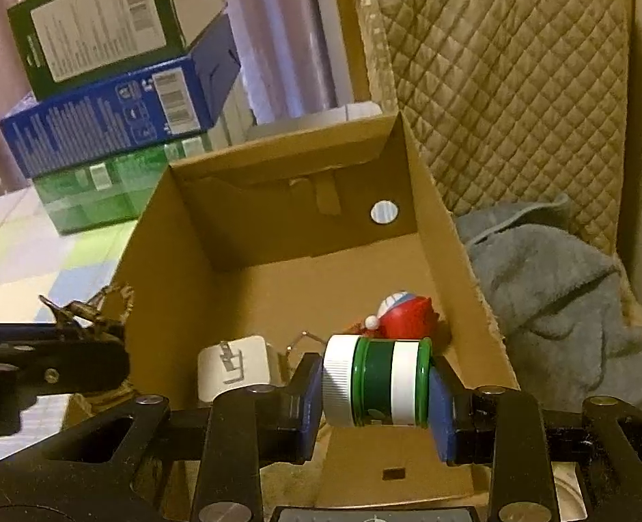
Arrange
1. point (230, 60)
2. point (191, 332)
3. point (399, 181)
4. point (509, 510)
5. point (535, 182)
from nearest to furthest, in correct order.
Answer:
point (509, 510) → point (191, 332) → point (399, 181) → point (230, 60) → point (535, 182)

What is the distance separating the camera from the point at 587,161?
74.0 cm

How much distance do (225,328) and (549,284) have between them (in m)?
0.457

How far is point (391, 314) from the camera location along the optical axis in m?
0.353

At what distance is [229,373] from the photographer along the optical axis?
14.24 inches

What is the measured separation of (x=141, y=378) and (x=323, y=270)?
21.4 cm

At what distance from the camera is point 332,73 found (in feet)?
4.906

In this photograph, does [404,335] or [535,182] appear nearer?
[404,335]

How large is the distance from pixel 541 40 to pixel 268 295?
0.537 m

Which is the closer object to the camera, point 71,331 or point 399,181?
point 71,331

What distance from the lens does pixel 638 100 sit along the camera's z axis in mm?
747

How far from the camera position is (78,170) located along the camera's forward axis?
587 millimetres

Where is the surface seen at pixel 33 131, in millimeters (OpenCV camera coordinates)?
(-360, -155, 551)

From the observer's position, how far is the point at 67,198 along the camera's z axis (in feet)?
2.009

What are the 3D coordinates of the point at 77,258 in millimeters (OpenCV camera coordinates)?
(-311, -1, 601)

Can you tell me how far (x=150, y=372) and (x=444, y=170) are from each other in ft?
1.816

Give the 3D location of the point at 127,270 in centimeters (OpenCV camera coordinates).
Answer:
(-13.3, 0.7, 33.4)

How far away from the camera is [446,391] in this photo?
10.5 centimetres

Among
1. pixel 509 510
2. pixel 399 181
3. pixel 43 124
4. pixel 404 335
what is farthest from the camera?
pixel 43 124

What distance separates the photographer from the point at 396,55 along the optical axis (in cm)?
66.0

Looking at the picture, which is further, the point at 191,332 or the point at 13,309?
the point at 13,309

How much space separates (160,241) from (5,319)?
30.7 cm

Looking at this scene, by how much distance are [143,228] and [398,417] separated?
29.3cm
